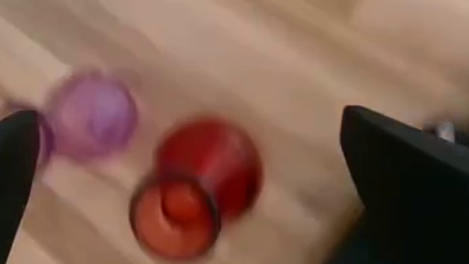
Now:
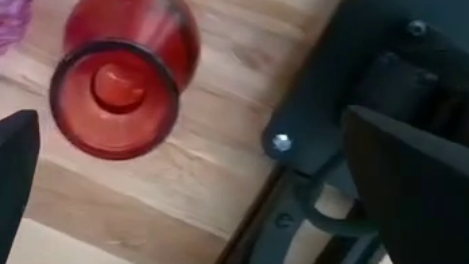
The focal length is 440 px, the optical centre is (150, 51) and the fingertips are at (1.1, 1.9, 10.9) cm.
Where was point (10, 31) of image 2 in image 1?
[115, 144]
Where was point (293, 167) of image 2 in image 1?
out of view
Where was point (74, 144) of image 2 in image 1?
[140, 243]
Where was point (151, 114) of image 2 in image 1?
[198, 234]
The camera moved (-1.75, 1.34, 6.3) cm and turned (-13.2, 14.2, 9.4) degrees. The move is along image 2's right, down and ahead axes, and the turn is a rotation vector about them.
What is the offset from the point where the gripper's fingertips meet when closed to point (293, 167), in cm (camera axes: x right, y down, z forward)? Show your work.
Same point in image 1: out of view, so can't triangulate
Depth ≈ 23.2 cm
Right of the camera = (x − centre x) × depth ÷ focal length = (293 − 150) × 23.2 ÷ 440 = 7.5 cm
Down from the camera = (y − centre y) × depth ÷ focal length = (167 − 51) × 23.2 ÷ 440 = 6.1 cm
Offset = (right, down, depth) − fingertips = (7.5, 6.1, 23.2) − (1.1, 1.9, 10.9) = (6.4, 4.2, 12.3) cm
Between the fingers? no
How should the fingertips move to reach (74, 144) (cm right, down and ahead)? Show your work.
Same point in image 1: (140, 243)
Lens distortion: small, but there's too little parallax to triangulate reliably
Depth ≈ 14.5 cm
Right of the camera = (x − centre x) × depth ÷ focal length = (74 − 150) × 14.5 ÷ 440 = -2.5 cm
Down from the camera = (y − centre y) × depth ÷ focal length = (144 − 51) × 14.5 ÷ 440 = 3.1 cm
Offset = (right, down, depth) − fingertips = (-2.5, 3.1, 14.5) − (1.1, 1.9, 10.9) = (-3.6, 1.2, 3.6) cm
Between the fingers? no
